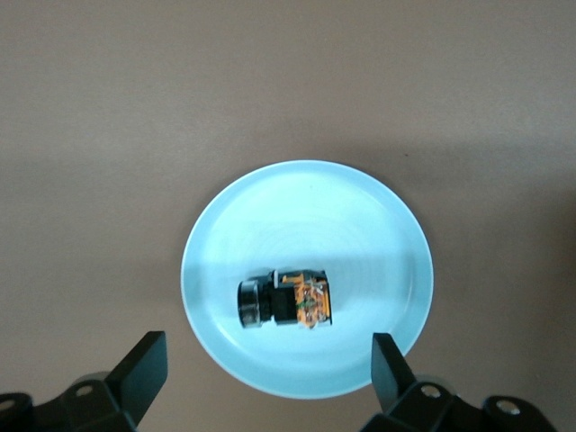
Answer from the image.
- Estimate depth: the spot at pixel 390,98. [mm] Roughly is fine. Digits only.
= 250
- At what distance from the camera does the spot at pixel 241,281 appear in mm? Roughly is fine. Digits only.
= 273
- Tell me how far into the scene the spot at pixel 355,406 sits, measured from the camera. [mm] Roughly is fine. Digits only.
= 298
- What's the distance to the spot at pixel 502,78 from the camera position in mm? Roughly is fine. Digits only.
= 245
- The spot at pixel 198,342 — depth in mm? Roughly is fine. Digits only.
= 292
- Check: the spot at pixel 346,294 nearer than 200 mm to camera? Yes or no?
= No.
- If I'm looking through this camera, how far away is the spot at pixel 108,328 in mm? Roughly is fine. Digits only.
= 291
